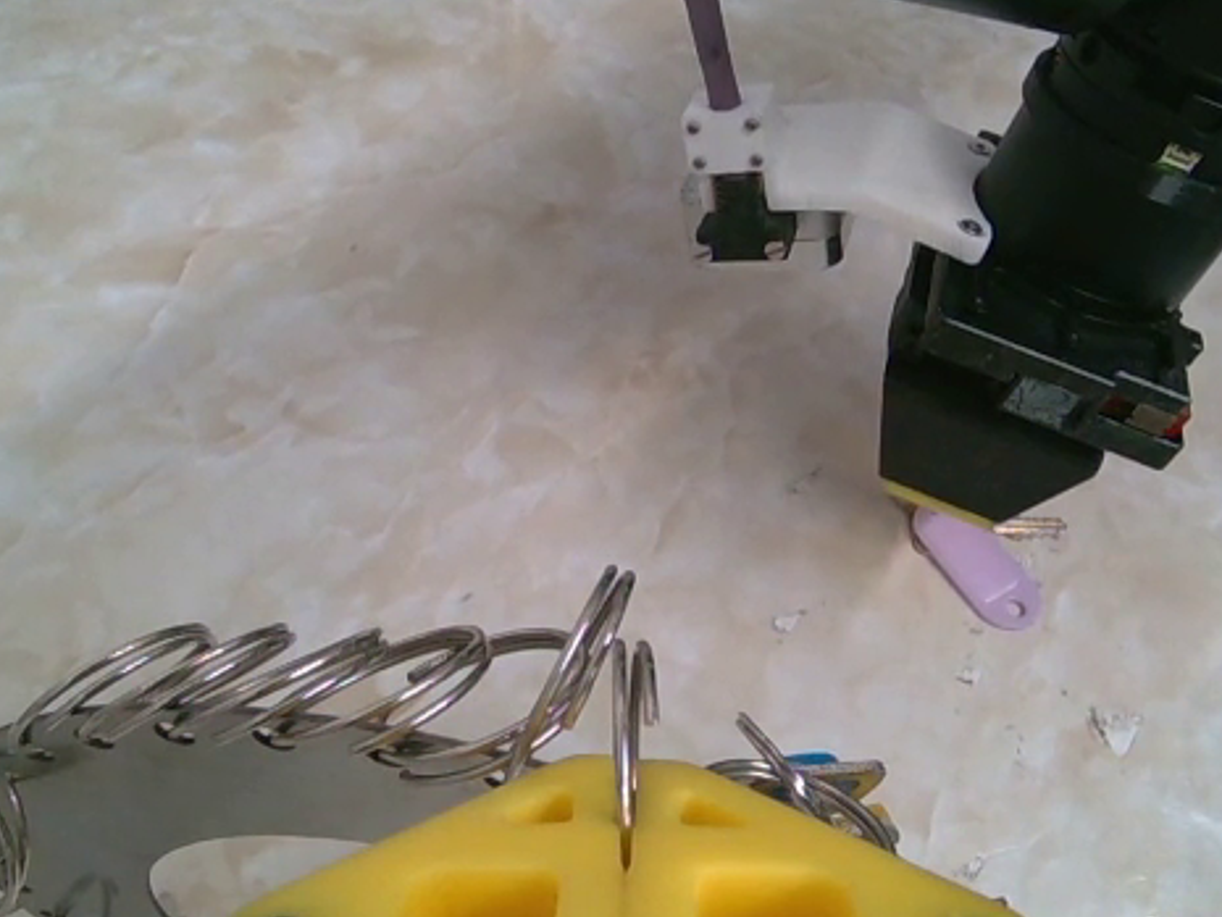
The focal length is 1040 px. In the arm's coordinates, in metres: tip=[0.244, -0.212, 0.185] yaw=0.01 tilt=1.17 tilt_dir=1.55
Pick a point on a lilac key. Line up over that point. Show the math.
Lilac key: pixel (978, 568)
Where the gripper would land: below the picture
Offset right in the picture ~ 0.125 m
Offset up in the picture ~ 0.146 m
Picture right, in the arm's axes = (cos(yaw), sin(yaw)) = (cos(0.01), sin(0.01)) = (1.000, 0.010)
Picture up, in the arm's axes = (-sin(yaw), cos(yaw)) = (-0.010, 1.000)
Move = offset right * picture right + offset up * picture up = 0.125 * (1.000, 0.010) + 0.146 * (-0.010, 1.000) = (0.124, 0.147) m
Goal = tip + move = (0.244, -0.212) + (0.124, 0.147) = (0.368, -0.065) m
Distance to move = sqrt(0.124**2 + 0.147**2) = 0.192 m
Lined up before moving (within 0.02 m)? 0.192 >= 0.02, so no
